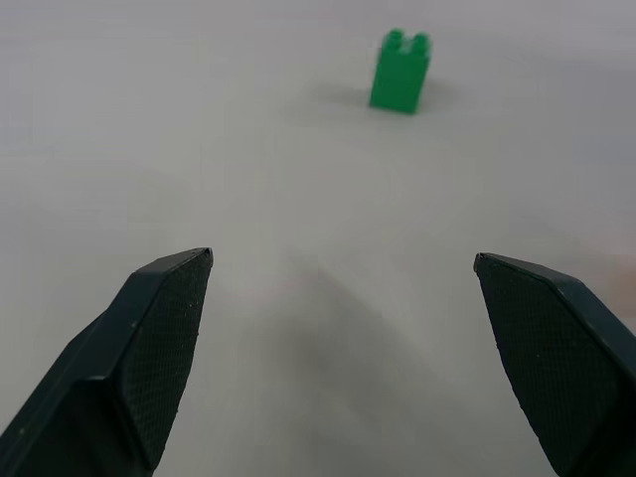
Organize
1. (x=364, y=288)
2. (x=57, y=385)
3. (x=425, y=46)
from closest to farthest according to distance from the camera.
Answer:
(x=57, y=385) → (x=364, y=288) → (x=425, y=46)

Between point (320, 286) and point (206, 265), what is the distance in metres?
0.058

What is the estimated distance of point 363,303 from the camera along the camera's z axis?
14.4cm

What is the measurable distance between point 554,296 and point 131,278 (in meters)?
0.078

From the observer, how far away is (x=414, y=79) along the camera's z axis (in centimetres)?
22.5

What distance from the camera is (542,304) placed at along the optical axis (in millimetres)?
74

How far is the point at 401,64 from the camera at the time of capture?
22.1 cm

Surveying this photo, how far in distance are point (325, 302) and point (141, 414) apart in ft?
0.285

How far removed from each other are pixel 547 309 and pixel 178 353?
71 millimetres

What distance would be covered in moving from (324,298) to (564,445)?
0.089 m

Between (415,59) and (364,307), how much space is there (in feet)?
0.499

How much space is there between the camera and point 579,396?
0.209 feet

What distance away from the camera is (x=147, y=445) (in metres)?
0.065

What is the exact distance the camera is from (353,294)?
147mm

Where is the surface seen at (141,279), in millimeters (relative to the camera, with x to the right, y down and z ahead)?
(-32, 7, 72)

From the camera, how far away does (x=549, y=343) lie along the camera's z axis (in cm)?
7.1

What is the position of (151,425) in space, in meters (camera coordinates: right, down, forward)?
(-0.028, 0.032, 0.066)

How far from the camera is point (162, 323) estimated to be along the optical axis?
7.0 cm

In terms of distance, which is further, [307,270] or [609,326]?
[307,270]

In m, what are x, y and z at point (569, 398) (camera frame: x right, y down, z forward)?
(0.043, 0.027, 0.066)

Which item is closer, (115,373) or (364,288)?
(115,373)

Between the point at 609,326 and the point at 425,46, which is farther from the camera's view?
the point at 425,46

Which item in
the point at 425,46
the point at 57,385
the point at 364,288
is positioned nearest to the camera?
the point at 57,385
